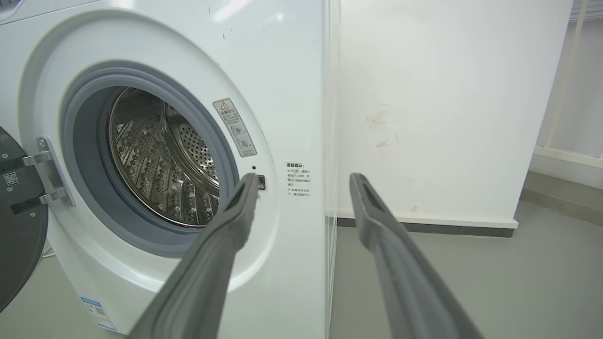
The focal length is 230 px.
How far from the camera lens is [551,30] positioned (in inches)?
24.50

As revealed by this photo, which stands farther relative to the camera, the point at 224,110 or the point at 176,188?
the point at 176,188

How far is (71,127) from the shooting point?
0.375 metres

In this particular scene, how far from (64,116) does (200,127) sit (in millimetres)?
259

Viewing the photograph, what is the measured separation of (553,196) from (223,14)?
151.6 cm

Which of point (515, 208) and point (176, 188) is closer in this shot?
point (176, 188)

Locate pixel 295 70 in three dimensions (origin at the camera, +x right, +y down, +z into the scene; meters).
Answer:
(-0.005, -0.106, 0.254)

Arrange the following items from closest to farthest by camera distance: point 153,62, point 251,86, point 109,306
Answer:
1. point 251,86
2. point 153,62
3. point 109,306

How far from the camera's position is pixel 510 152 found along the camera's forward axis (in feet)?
2.514

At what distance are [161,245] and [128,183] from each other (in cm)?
18.2

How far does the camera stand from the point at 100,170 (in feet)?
1.490

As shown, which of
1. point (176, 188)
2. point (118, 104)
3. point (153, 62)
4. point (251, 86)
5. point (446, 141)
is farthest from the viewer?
point (446, 141)

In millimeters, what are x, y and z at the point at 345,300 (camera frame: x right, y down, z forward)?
(134, 396, 684)

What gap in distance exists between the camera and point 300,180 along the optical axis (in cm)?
30.1

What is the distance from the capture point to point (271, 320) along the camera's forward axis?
1.387ft

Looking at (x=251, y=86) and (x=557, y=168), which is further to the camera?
(x=557, y=168)

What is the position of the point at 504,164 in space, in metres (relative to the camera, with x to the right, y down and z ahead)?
(0.710, -0.009, 0.783)

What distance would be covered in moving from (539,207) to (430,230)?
612mm

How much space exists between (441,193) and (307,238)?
2.446ft

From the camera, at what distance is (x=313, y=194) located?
1.004 feet

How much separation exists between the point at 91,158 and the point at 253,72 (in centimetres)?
39.9

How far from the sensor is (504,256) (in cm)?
78.8

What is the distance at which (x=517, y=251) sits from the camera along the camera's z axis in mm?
800
